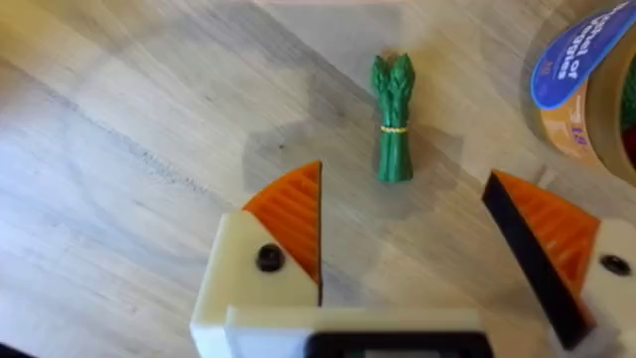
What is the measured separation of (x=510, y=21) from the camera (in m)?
0.298

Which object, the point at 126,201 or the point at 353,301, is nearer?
the point at 126,201

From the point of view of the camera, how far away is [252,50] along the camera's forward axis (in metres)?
0.287

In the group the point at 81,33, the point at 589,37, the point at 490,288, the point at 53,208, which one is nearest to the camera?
the point at 589,37

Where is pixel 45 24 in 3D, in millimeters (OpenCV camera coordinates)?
(-204, -119, 273)

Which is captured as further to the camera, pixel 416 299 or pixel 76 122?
pixel 416 299

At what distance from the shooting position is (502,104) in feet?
1.015

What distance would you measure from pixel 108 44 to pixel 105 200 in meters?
0.124

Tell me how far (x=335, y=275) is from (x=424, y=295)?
0.087 metres

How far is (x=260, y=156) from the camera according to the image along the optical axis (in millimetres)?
302

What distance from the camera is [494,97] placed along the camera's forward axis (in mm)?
308

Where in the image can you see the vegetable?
(392,117)

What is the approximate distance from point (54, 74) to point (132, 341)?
0.766 ft

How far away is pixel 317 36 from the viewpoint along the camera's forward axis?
289mm

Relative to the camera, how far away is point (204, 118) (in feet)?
0.961

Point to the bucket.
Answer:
(586, 85)

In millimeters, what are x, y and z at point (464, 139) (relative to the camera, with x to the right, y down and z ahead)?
(129, -37, 312)

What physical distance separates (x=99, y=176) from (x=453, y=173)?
298 mm

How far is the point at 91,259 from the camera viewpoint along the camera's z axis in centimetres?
30.8
